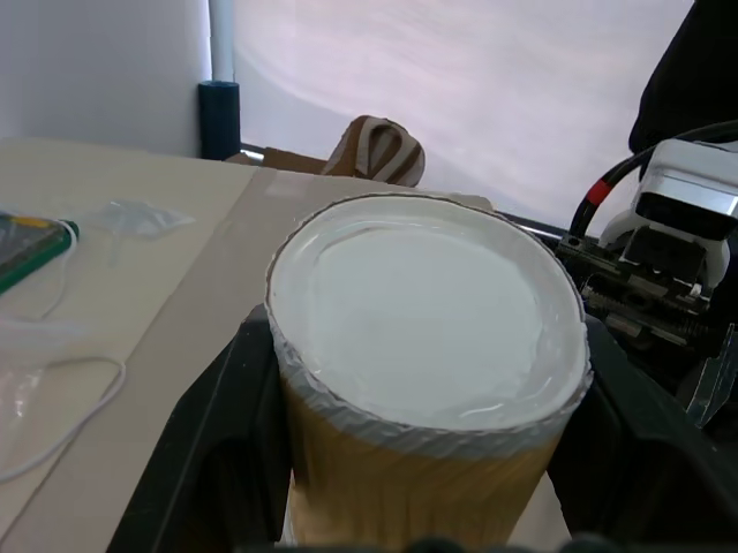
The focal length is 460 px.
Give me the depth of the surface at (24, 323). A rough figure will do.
Its depth is about 38 cm.
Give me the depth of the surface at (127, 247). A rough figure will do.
Its depth is about 50 cm.
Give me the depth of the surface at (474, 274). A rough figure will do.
Its depth is about 8 cm.
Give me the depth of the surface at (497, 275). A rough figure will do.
Its depth is about 8 cm.
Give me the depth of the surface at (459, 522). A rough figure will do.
Its depth is about 7 cm.
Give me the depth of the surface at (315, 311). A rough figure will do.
Its depth is about 7 cm.
